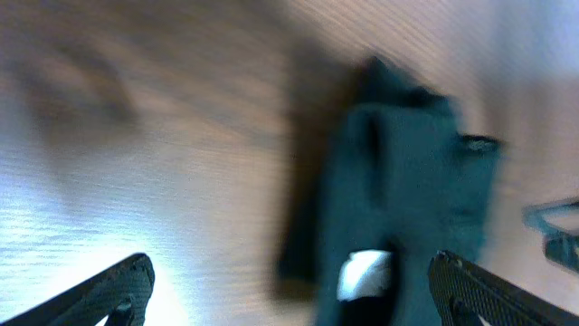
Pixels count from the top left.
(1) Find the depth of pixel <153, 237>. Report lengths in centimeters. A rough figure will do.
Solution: 15 centimeters
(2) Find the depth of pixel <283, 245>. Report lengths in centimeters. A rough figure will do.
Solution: 20 centimeters
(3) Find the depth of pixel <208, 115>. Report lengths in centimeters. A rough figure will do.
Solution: 16 centimeters
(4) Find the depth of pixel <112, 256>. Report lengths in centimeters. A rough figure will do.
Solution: 15 centimeters
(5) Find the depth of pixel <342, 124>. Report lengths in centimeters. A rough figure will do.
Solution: 21 centimeters
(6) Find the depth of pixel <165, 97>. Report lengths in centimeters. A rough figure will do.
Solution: 15 centimeters
